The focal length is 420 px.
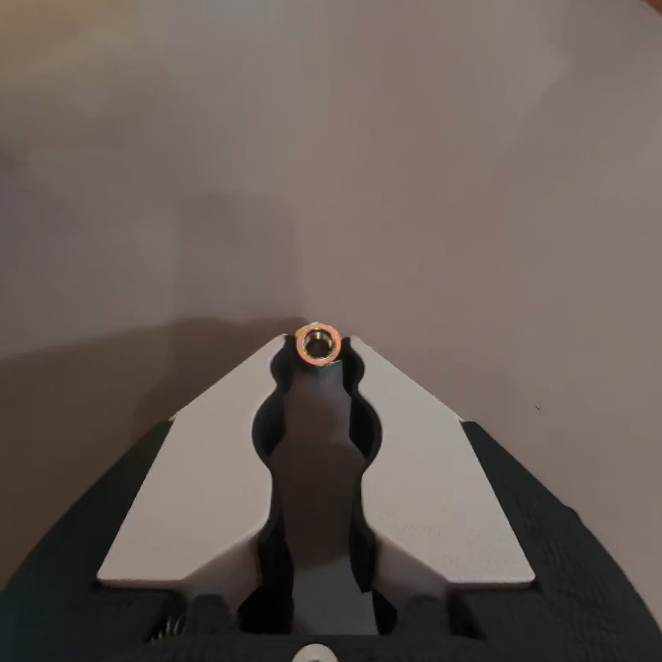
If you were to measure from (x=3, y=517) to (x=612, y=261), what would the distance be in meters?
0.242

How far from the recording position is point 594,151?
0.203 meters

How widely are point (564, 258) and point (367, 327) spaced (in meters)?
0.088

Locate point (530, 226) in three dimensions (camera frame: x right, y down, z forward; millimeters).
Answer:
(83, -42, 185)

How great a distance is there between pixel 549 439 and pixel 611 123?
155 mm

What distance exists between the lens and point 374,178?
190mm

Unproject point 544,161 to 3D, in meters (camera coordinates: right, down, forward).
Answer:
(0.094, -0.073, 0.199)

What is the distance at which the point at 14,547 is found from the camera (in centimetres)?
12.4

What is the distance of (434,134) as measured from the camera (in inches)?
7.93

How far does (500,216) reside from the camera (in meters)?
0.186

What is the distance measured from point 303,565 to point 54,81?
22.8cm

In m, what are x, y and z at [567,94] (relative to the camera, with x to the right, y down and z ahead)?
(0.111, -0.108, 0.216)

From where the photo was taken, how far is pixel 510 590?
59 millimetres

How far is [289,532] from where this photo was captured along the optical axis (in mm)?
131

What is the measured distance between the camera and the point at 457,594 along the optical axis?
59mm

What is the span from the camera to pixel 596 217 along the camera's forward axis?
0.189 metres
